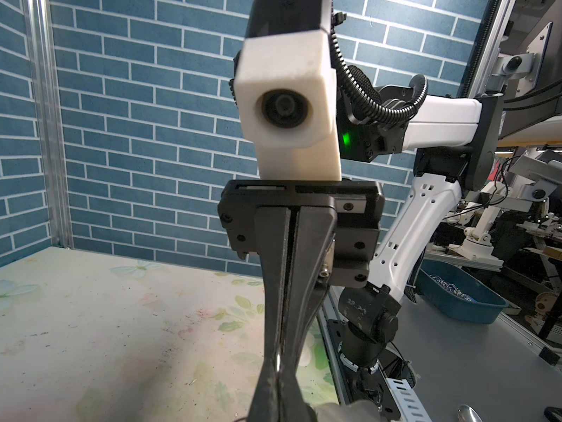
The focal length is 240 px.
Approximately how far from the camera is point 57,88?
22.78 inches

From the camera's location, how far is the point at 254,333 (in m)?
0.441

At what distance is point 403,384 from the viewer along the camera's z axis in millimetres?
391

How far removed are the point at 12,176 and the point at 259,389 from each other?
2.505 feet

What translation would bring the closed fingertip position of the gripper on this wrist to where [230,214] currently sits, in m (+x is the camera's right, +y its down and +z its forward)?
(-0.030, -0.053, 0.056)

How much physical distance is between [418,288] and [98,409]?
78.8 cm

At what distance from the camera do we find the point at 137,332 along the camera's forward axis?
0.392m

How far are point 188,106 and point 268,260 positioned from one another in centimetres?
58.2

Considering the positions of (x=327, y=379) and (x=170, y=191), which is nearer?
(x=327, y=379)

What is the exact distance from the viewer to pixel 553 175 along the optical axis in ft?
1.854

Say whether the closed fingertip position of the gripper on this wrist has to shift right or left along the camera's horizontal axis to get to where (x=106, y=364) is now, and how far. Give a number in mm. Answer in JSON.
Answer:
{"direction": "left", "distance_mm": 254}

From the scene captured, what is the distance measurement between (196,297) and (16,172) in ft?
1.628

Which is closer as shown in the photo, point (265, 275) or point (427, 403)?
point (265, 275)

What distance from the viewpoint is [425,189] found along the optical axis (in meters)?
0.392

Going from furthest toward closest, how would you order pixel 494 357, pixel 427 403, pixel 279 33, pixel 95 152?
1. pixel 95 152
2. pixel 494 357
3. pixel 427 403
4. pixel 279 33

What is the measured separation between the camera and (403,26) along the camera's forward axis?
1.870 ft

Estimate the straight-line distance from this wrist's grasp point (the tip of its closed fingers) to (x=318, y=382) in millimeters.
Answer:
347

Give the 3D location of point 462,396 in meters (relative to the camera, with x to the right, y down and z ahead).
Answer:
(0.314, 0.300, 0.396)

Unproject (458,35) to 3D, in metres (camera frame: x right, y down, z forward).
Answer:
(0.405, -0.373, 0.575)

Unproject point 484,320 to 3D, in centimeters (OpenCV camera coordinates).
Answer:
(53.7, 27.1, 61.7)

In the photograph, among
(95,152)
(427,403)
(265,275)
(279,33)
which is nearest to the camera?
(279,33)

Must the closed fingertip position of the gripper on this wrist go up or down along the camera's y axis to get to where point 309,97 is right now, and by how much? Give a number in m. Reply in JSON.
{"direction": "up", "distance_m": 0.093}

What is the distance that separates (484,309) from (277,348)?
74.9 centimetres

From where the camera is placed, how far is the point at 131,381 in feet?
1.021

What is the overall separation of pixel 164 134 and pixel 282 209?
1.917 ft

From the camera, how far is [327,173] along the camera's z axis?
144 mm

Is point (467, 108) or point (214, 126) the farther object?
point (214, 126)
